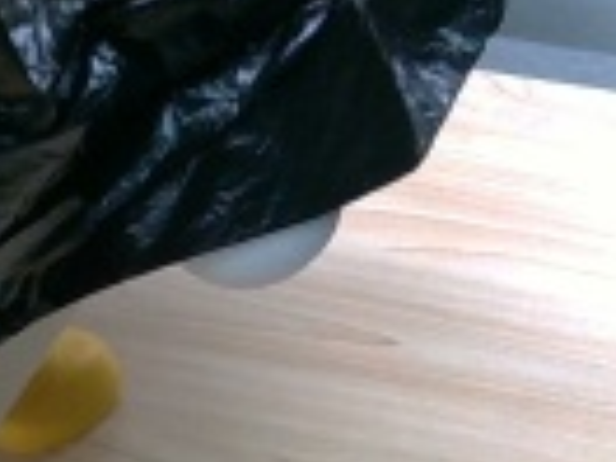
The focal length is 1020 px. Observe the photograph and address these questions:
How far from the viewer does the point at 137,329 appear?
1.094 ft

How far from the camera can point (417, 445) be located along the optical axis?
0.30m

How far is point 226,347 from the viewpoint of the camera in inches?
12.99

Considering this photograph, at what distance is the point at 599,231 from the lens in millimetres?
388

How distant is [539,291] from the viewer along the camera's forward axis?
359 millimetres

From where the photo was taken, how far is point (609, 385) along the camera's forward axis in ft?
1.07

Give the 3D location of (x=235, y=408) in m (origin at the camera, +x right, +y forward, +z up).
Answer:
(-0.023, 0.311, -0.055)

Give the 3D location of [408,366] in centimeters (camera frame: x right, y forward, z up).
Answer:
(3.1, 32.8, -4.4)

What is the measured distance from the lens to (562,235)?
384mm

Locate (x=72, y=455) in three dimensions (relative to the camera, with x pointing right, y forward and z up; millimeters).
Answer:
(-70, 292, -66)

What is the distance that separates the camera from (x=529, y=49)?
1.66 m

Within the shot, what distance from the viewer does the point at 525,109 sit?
0.45 meters
